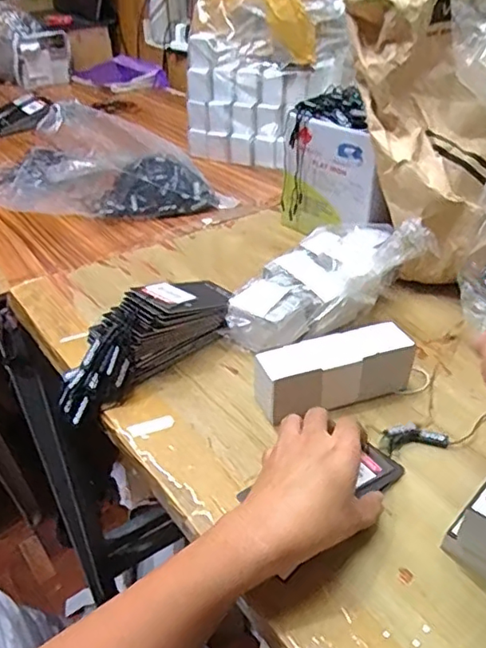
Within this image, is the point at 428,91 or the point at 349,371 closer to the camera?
the point at 349,371

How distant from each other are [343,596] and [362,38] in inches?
19.04

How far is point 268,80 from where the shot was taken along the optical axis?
85.8 centimetres

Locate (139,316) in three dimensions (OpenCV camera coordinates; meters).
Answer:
(-0.084, -0.006, 0.459)

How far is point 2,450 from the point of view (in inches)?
49.44

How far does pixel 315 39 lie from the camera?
0.80 meters

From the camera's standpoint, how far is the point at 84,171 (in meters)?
0.78

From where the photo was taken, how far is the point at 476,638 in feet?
0.98

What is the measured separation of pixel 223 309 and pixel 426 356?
0.613 feet

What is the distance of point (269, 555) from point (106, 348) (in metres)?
0.23

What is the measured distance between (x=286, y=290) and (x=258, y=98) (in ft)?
1.55

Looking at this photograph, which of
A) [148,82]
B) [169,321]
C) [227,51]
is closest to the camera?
[169,321]

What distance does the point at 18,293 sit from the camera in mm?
598

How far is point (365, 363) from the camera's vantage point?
1.429 feet

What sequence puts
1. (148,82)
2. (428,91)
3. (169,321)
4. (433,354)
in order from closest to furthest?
(169,321) < (433,354) < (428,91) < (148,82)

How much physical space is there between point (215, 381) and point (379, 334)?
0.456 ft

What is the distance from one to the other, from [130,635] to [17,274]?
45.7 cm

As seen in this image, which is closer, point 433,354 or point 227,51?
point 433,354

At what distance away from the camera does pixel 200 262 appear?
2.152ft

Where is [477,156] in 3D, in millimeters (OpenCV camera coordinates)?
(226, -160, 568)

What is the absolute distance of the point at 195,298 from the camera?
1.646ft

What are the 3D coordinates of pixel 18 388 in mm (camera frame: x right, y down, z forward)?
(-274, 79, 684)

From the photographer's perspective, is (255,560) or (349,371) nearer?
(255,560)
